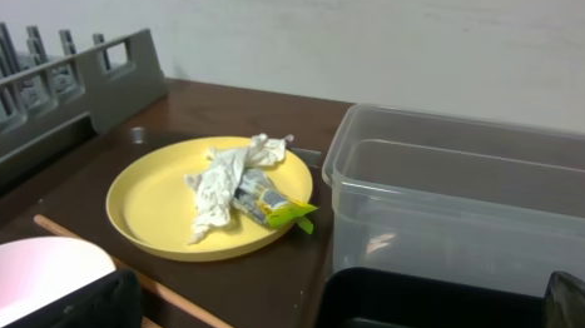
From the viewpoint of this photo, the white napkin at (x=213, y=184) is 0.367 m away.
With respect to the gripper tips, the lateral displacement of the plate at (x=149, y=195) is 0.182 m left.
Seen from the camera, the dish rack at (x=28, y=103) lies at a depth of 0.406 m.
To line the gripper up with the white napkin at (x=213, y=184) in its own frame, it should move 0.113 m left and 0.104 m down.
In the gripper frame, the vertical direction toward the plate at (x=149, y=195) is down.
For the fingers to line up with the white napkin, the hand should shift 0.113 m left.
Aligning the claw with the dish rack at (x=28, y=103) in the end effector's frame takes 0.314 m left and 0.048 m down.
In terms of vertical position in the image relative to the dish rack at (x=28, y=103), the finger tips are further down.
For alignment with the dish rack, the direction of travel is left.
